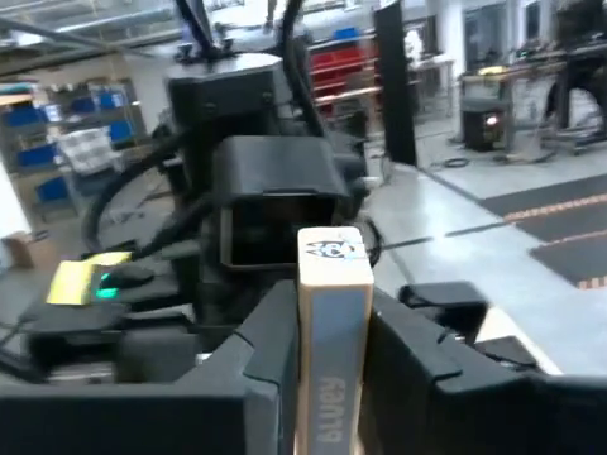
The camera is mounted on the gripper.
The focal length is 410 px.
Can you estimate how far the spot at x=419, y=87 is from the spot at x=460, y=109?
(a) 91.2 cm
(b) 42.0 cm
a
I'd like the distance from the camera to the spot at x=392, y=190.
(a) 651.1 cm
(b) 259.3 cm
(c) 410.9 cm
c
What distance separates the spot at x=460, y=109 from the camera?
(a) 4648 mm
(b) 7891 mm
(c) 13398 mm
a
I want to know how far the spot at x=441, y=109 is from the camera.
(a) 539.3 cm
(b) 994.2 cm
a
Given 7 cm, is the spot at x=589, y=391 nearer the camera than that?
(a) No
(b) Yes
b
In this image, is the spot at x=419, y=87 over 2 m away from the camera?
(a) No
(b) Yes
b
